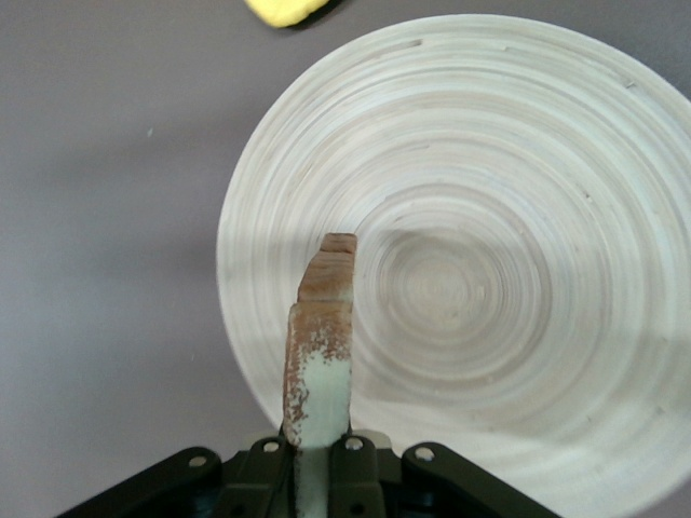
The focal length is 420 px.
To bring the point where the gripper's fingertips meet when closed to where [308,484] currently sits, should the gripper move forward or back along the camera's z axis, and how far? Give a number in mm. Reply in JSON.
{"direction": "back", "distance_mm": 45}

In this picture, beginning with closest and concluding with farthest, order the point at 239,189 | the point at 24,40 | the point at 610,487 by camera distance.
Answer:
the point at 610,487 → the point at 239,189 → the point at 24,40

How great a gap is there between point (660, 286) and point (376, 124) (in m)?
0.18

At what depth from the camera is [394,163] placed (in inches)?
10.15

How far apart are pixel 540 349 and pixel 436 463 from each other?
0.17 m

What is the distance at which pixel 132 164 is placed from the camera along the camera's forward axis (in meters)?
0.36

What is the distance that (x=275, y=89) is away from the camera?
291 mm

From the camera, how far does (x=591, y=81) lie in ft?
0.69

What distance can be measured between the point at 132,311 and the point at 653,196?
0.40m

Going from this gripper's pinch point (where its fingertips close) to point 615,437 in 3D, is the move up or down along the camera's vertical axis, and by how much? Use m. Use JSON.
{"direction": "down", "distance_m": 0.040}

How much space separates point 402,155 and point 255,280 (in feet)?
0.46

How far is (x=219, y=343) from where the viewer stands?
344mm

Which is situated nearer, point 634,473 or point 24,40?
point 634,473

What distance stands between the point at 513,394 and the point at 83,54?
438 mm

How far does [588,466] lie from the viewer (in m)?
0.24

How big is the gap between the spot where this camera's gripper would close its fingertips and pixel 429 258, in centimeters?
13.0

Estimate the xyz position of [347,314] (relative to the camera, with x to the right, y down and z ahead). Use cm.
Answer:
(0.0, 1.7, 13.1)

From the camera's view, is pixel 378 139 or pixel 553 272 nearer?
pixel 553 272

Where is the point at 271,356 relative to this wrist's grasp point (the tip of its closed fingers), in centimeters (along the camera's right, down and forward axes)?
(-4.8, 1.4, 15.7)

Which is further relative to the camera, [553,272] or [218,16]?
[218,16]

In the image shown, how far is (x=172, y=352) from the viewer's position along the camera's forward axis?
0.37m

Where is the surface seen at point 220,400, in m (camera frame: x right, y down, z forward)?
(-0.109, 0.120, 0.356)

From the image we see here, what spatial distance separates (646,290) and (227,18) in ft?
1.09

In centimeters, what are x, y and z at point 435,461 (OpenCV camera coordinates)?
(2.3, 5.2, 10.7)

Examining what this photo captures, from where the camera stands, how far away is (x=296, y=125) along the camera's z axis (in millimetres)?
277

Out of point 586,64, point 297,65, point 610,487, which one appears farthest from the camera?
point 297,65

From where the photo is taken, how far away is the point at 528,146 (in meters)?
0.23
